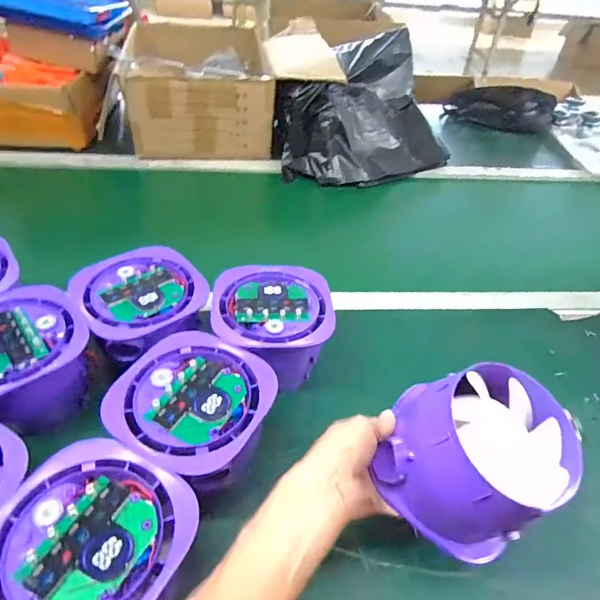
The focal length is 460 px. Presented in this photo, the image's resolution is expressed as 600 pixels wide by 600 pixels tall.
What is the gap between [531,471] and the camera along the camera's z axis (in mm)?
370

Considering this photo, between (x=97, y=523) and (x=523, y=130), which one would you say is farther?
(x=523, y=130)

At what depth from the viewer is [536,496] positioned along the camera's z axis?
0.356 metres

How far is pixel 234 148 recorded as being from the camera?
973mm

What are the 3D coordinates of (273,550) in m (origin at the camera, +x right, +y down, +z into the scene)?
(-0.018, 0.167, 0.305)

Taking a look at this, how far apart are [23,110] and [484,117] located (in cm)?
112.2

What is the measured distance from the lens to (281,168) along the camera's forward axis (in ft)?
3.216

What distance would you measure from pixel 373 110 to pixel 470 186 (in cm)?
29.6

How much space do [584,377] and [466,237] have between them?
2.102 ft

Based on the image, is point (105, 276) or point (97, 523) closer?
point (97, 523)

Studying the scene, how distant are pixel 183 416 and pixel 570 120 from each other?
127.9 cm

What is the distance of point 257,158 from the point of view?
990 mm

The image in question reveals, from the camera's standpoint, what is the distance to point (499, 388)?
0.393 meters

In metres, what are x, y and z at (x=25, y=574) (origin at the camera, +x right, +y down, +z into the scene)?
(-0.187, 0.186, 0.310)

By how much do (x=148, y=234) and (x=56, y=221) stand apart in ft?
0.625

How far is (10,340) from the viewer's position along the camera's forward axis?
46.3 cm

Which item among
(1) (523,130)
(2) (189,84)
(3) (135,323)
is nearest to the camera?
(3) (135,323)

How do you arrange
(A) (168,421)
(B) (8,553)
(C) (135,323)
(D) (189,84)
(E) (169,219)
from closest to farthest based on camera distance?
1. (B) (8,553)
2. (A) (168,421)
3. (C) (135,323)
4. (D) (189,84)
5. (E) (169,219)

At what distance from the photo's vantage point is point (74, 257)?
1.029 metres

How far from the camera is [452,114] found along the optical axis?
1278 mm

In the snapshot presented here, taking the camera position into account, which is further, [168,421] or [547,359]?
[547,359]

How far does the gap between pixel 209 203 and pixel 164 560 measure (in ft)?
2.714

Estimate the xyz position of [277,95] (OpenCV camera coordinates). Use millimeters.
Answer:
(-45, -418, 933)
